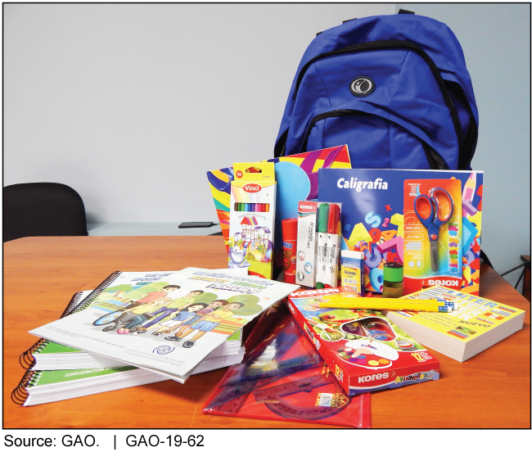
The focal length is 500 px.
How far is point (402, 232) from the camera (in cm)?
74.8
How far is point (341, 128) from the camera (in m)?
0.89
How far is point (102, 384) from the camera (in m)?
0.53
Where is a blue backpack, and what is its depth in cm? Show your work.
Location: (384, 96)
Edge pixels: (290, 92), (474, 99)
Apparent size = sqrt((474 - 290)^2 + (99 - 92)^2) = 184 px
True size ≈ 31.4 cm
Depth = focal length * true size / apparent size = 500 * 31.4 / 184 = 85.3 cm
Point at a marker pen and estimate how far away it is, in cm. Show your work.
Location: (322, 245)
Edge pixels: (320, 288), (323, 202)
Apparent size = sqrt((323 - 320)^2 + (288 - 202)^2) = 86 px
True size ≈ 13.2 cm
Depth = focal length * true size / apparent size = 500 * 13.2 / 86 = 76.7 cm
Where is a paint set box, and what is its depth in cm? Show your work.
Location: (361, 345)
Edge pixels: (287, 302), (436, 379)
Apparent size = sqrt((436 - 287)^2 + (379 - 302)^2) = 168 px
True size ≈ 18.9 cm
Depth = focal length * true size / apparent size = 500 * 18.9 / 168 = 56.2 cm
